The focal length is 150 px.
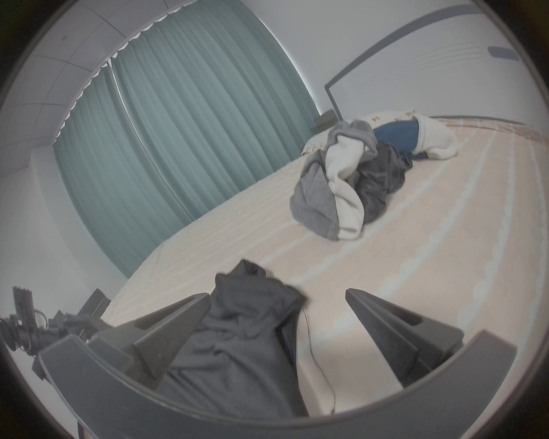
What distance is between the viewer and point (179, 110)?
1057mm

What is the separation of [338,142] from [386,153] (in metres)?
0.135

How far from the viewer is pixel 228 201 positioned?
1096mm

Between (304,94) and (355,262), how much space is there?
1698 millimetres

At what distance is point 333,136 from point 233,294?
0.284m

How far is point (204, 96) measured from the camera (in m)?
1.056

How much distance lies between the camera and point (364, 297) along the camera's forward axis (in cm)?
7.0

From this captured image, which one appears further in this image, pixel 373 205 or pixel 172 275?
pixel 172 275

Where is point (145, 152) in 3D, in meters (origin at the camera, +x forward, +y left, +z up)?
(1.131, 1.301, 0.685)

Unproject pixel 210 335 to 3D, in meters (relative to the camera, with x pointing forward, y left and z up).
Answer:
(0.152, 0.081, -0.148)

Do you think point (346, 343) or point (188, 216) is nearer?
point (346, 343)

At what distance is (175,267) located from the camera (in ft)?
1.498

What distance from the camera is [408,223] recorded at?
0.158 meters

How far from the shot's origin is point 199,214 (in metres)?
1.474

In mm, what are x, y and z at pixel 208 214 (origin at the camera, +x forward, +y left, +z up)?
(1078, 503, 43)

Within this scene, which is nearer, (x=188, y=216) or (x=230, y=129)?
(x=230, y=129)

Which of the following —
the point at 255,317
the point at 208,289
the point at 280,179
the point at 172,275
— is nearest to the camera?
the point at 255,317

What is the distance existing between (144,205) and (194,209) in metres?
0.619

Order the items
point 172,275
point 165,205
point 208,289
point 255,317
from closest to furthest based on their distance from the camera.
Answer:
point 255,317
point 208,289
point 172,275
point 165,205

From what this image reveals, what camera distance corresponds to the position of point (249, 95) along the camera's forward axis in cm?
113.1

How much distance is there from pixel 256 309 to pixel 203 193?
58.72 inches

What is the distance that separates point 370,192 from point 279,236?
0.601 feet

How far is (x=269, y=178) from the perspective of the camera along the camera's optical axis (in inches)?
38.79
